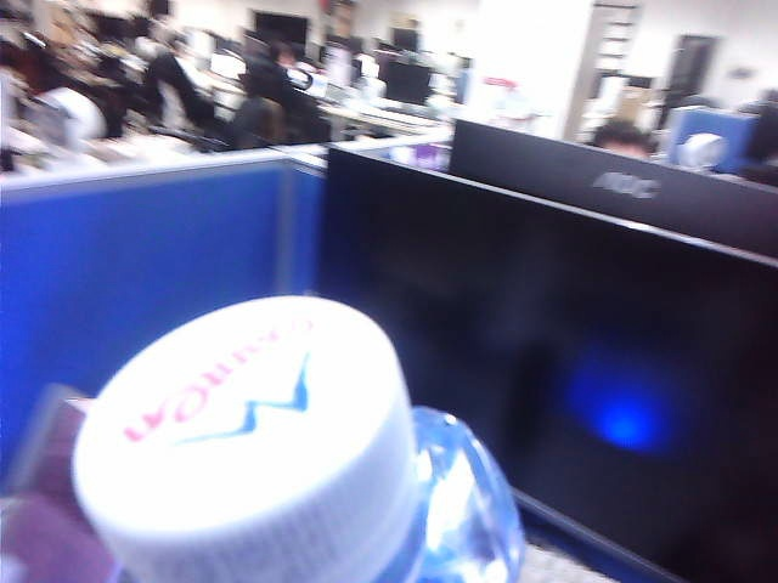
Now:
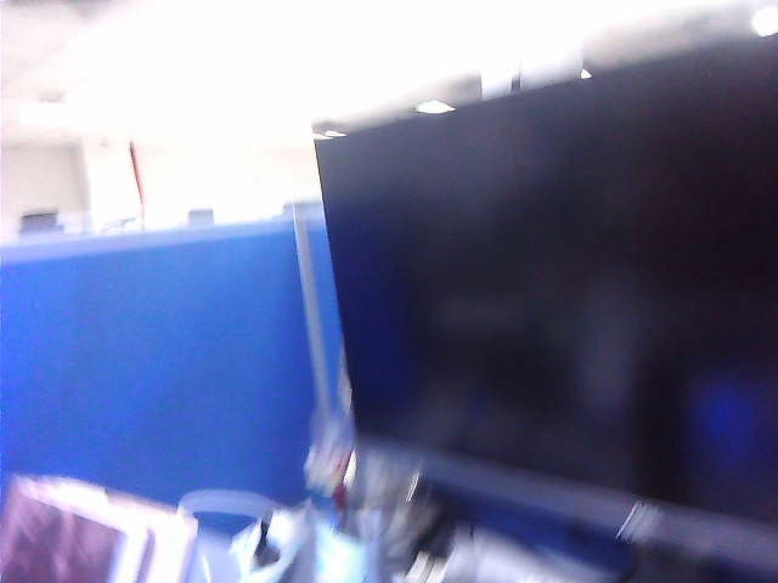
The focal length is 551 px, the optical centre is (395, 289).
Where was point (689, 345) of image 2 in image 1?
[542, 402]
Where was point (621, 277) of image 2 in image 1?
[514, 348]
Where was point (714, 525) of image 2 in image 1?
[526, 501]
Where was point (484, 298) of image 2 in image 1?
[423, 325]
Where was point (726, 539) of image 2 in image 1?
[531, 510]
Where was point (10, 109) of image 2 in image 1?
out of view
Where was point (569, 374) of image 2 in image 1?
[466, 391]
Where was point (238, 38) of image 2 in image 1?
out of view
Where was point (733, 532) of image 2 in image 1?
[536, 508]
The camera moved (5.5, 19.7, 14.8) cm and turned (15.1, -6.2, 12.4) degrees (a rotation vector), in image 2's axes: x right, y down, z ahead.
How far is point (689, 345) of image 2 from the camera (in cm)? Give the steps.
Same point in image 1: (542, 402)
Lens distortion: small
Corrected for the turn = (542, 402) rotated by (-15.1, 6.2, -12.4) degrees = (665, 526)
Disparity in y = 526 - 345 = 181 px
Pixels from centre = 526 - 289 = 237 px
Depth = (focal length × move down - pixels from centre × move ahead) / disparity = (551 × 19.7 - 237 × 14.8) / 181 = (10854.7 - 3507.6) / 181 = 7347.1 / 181 = 40.6 cm
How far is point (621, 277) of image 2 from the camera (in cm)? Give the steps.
Same point in image 1: (514, 348)
Lens distortion: small
Corrected for the turn = (514, 348) rotated by (-15.1, 6.2, -12.4) degrees = (615, 469)
Disparity in y = 469 - 277 = 192 px
Pixels from centre = 469 - 289 = 180 px
Depth = (focal length × move down - pixels from centre × move ahead) / disparity = (551 × 19.7 - 180 × 14.8) / 192 = (10854.7 - 2664) / 192 = 8190.7 / 192 = 42.7 cm
